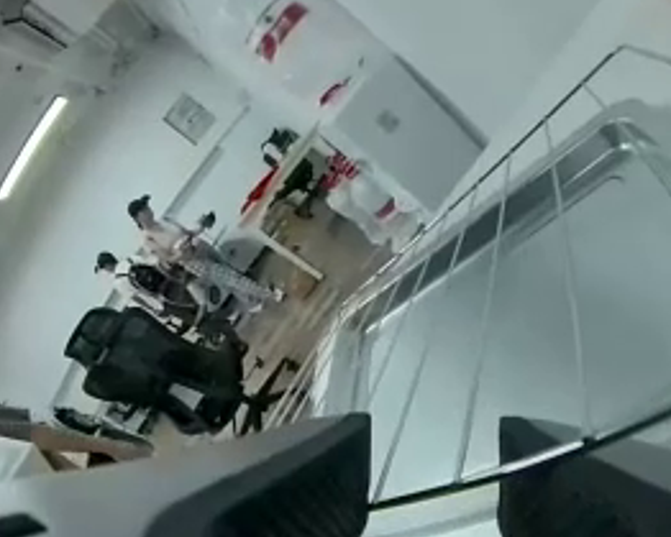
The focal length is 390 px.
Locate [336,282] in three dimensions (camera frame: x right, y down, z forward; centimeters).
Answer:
(0.6, 9.5, 261.6)

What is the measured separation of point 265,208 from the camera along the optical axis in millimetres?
3021

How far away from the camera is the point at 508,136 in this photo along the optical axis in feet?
1.075

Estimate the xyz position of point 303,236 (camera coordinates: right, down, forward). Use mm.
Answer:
(-306, -298, 3700)

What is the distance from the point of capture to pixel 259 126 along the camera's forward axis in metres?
4.282

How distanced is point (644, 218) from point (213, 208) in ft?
14.832

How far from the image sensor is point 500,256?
0.249 m

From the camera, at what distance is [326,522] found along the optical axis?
9.2 cm

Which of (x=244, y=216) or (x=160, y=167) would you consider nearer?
(x=244, y=216)

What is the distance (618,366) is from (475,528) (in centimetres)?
9.7

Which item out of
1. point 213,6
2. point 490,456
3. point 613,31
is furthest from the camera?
point 213,6

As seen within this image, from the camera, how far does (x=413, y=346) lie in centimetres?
27.7

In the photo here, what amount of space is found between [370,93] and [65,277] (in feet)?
16.042

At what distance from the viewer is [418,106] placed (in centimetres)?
107.6

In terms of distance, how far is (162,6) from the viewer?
117.27 inches

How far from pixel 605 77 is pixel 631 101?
0.089 metres

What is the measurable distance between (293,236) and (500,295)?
3.515 meters

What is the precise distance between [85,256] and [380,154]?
4.632 metres

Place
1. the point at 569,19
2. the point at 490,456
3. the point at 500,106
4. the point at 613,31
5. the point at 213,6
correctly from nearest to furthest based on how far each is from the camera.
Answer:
the point at 490,456 → the point at 613,31 → the point at 569,19 → the point at 500,106 → the point at 213,6

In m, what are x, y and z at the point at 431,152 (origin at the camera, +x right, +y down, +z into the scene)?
(0.288, -0.358, 1.124)

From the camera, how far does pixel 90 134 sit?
4225mm

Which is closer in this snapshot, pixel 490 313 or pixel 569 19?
pixel 490 313

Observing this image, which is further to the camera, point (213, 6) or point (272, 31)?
point (213, 6)
